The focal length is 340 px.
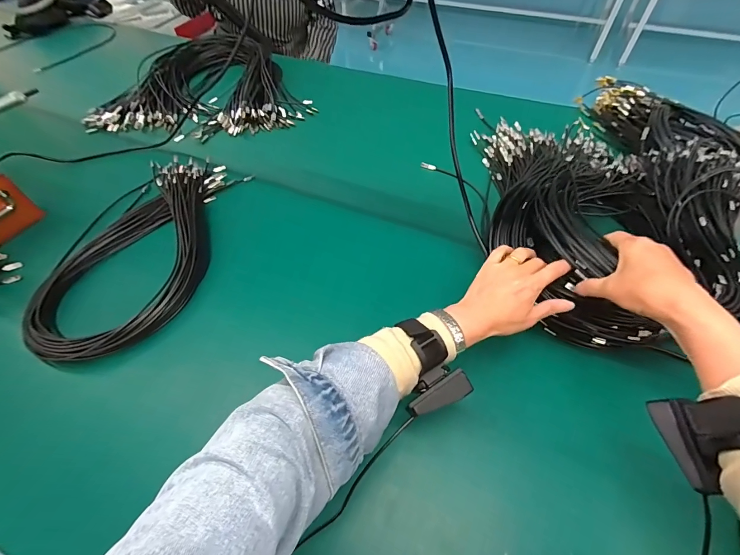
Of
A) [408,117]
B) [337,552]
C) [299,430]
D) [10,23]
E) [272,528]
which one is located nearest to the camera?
[272,528]

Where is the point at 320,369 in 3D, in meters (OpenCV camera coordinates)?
(-0.044, 0.082, 0.305)

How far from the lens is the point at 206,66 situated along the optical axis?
1.093 meters

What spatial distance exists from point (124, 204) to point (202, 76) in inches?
24.07

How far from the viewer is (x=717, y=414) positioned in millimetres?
240

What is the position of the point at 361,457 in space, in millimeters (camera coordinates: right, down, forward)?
(-8, 165, 310)

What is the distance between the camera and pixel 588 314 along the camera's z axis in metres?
0.443

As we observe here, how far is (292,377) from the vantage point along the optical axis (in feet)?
0.888

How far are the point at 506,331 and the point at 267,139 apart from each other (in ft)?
2.422

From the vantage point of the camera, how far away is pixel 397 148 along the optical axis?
0.942 metres

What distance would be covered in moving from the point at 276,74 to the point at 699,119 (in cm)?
109.3

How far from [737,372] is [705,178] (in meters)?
0.465

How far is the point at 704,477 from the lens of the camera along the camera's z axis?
0.263 metres

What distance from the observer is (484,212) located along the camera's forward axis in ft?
2.166

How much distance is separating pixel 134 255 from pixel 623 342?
0.825 meters

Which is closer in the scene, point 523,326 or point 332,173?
point 523,326

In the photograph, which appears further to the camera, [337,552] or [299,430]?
[337,552]

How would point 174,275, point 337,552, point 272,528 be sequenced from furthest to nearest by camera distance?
point 174,275 → point 337,552 → point 272,528

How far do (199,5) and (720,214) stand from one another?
1.620 m

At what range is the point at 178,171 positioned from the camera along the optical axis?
0.708 m

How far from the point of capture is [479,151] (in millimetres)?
782

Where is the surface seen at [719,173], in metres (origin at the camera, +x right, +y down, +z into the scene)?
(0.566, -0.168, 0.550)
